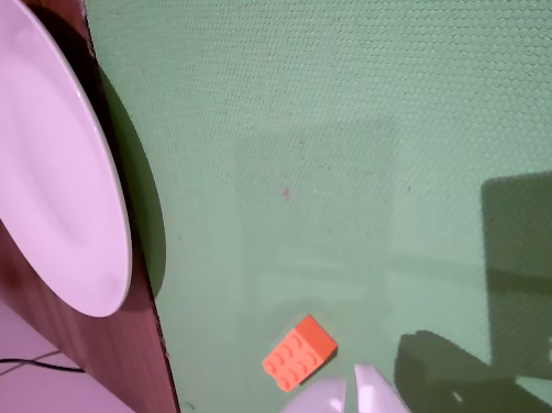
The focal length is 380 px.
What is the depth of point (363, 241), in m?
0.126
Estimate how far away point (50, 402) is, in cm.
40.9
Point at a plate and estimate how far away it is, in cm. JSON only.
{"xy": [50, 172], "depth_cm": 25.2}
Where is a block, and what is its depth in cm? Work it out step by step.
Pixel: (299, 354)
Endpoints: (283, 338), (314, 372)
Apparent size = √((314 - 283)² + (372 - 338)²) = 46 px
Real size ≈ 1.8 cm
Depth = focal length × real size / apparent size = 380 × 1.8 / 46 = 14.9 cm
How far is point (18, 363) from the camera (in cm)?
46.6
